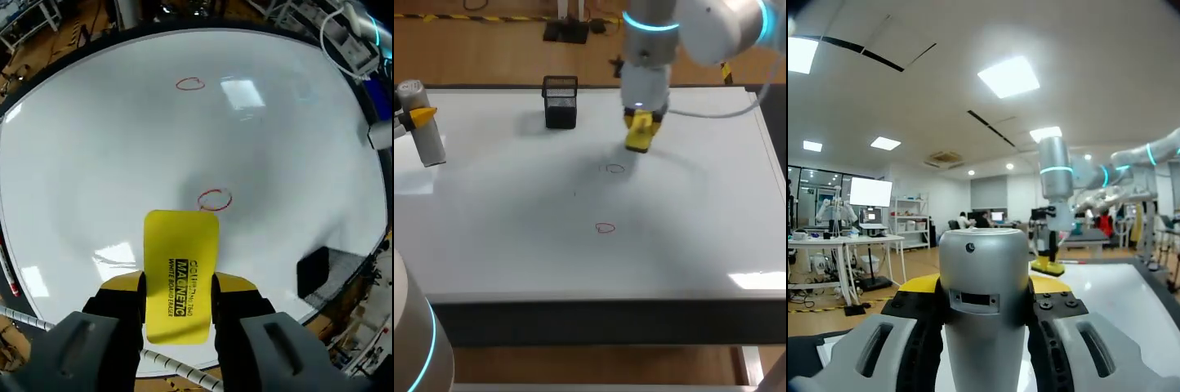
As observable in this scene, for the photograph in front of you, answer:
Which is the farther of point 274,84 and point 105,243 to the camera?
point 274,84

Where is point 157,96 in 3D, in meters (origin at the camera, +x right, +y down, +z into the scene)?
(-0.048, -0.133, 0.196)

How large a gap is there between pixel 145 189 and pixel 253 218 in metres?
0.132

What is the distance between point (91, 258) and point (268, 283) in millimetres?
238

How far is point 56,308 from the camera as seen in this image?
158 mm

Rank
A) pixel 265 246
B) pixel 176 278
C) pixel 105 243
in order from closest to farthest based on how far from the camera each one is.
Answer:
pixel 176 278
pixel 105 243
pixel 265 246

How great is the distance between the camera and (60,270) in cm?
16.7

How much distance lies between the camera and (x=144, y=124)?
0.192 m

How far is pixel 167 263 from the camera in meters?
0.094

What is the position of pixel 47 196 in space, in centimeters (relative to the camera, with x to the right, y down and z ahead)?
(-20.1, -0.1, 17.1)

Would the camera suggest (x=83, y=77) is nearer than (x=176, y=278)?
No

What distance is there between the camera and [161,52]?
201 mm

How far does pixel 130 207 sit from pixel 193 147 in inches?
3.96

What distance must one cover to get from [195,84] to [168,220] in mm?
199

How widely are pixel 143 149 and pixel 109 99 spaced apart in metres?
0.097

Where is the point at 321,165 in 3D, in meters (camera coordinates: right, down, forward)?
(0.205, -0.049, 0.222)

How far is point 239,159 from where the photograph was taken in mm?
204

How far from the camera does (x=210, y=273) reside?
9.9 cm

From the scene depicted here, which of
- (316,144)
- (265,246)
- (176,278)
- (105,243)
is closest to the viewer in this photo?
(176,278)

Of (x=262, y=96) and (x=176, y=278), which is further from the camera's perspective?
(x=262, y=96)

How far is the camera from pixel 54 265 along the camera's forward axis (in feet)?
0.544

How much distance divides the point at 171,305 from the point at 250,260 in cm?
13.4

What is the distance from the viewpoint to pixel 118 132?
18.8 centimetres
